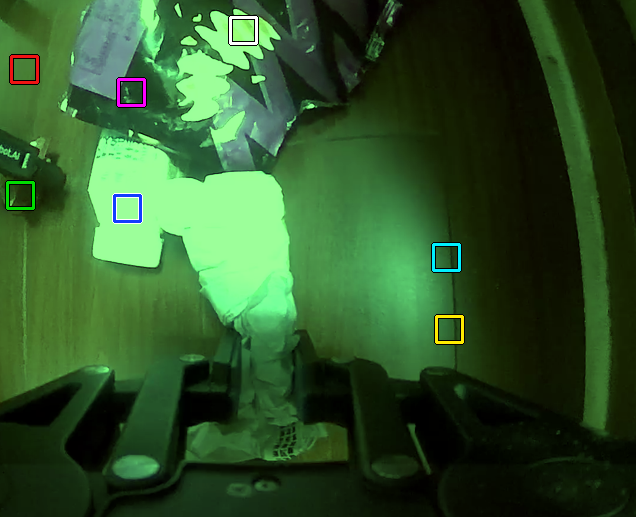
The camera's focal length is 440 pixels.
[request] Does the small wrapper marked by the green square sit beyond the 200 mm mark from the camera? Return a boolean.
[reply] true
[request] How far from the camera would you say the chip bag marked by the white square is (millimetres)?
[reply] approx. 219 mm
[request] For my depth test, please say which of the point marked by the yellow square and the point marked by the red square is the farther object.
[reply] the point marked by the red square
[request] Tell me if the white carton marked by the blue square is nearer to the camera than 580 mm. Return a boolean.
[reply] true
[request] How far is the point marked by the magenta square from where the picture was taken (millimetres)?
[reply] approx. 213 mm
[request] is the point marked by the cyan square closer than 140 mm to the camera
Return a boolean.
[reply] false
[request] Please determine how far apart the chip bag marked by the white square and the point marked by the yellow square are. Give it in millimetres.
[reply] approx. 208 mm
